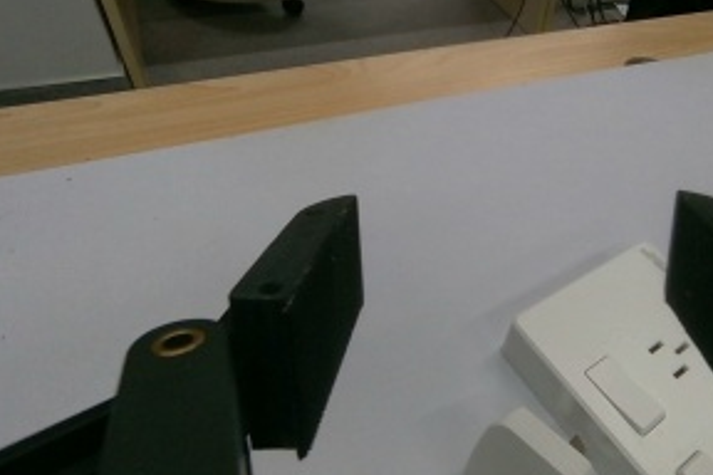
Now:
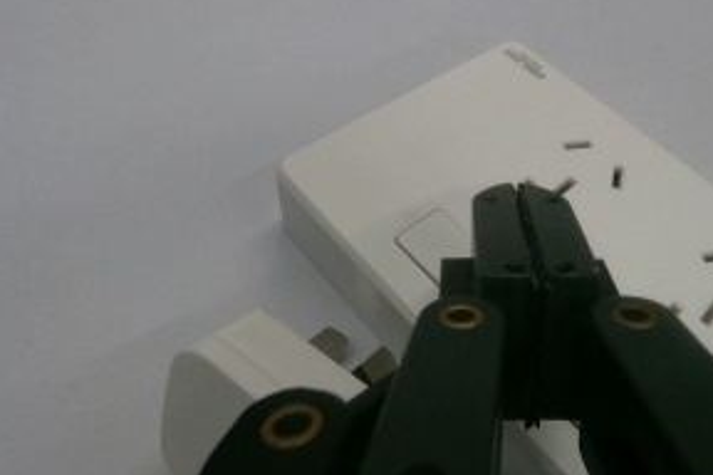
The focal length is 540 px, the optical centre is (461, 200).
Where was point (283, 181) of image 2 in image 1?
[517, 330]
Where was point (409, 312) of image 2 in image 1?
[596, 418]
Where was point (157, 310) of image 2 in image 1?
[437, 398]
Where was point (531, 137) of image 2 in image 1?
[660, 312]
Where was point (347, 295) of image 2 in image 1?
[546, 402]
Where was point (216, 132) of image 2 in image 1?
[455, 285]
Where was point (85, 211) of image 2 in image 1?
[389, 332]
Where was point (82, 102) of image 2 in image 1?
[377, 260]
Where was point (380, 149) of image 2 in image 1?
[570, 314]
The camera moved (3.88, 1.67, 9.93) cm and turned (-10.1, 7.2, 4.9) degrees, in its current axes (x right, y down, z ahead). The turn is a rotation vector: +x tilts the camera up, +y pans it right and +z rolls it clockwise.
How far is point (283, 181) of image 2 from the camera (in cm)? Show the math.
Same point in image 1: (517, 330)
Lens distortion: small
Corrected for the turn = (517, 330) rotated by (10.1, -7.2, -4.9) degrees = (455, 230)
Shift in x = 455 - 283 = 172 px
Pixels from centre = 455 - 461 = -6 px
Depth = (focal length · move right - pixels from centre · move ahead) / shift = (540 · 3.88 - (-6) · 9.93) / 172 = (2095.2 - (-59.58)) / 172 = 2154.78 / 172 = 12.5 cm
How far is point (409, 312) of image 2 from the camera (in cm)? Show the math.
Same point in image 1: (596, 418)
Lens distortion: small
Corrected for the turn = (596, 418) rotated by (10.1, -7.2, -4.9) degrees = (534, 301)
Shift in x = 534 - 409 = 125 px
Pixels from centre = 534 - 461 = 73 px
Depth = (focal length · move right - pixels from centre · move ahead) / shift = (540 · 3.88 - 73 · 9.93) / 125 = (2095.2 - 724.89) / 125 = 1370.31 / 125 = 11.0 cm
